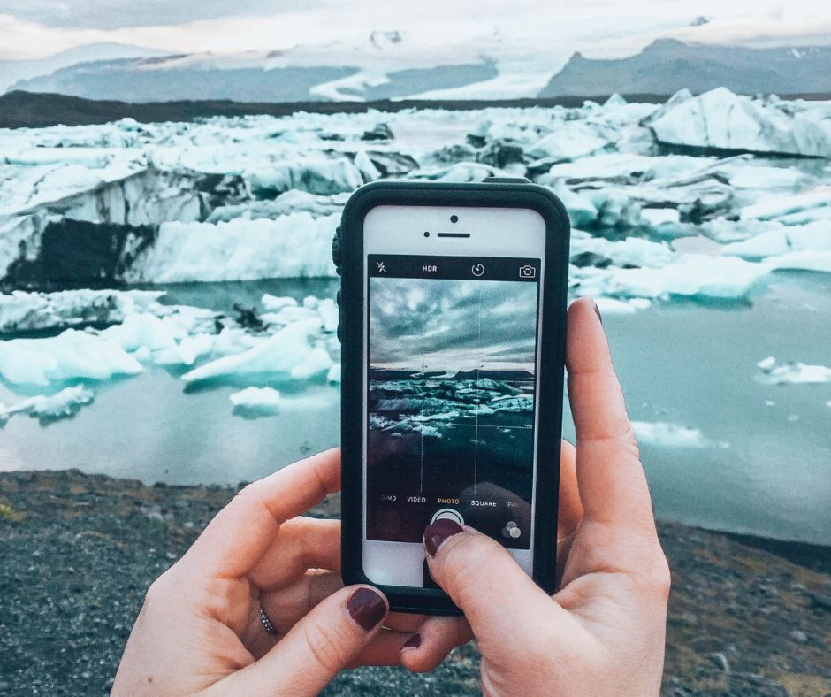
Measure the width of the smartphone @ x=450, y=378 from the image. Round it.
Approximately 0.07 m.

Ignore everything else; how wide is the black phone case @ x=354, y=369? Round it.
Approximately 0.07 m.

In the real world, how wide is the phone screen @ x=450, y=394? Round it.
Approximately 0.05 m.

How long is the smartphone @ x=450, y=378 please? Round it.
Approximately 0.13 m.

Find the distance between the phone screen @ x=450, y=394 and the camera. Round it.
Approximately 0.31 m.

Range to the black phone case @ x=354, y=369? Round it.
Approximately 0.31 m.

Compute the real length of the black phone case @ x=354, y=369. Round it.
Approximately 0.13 m.

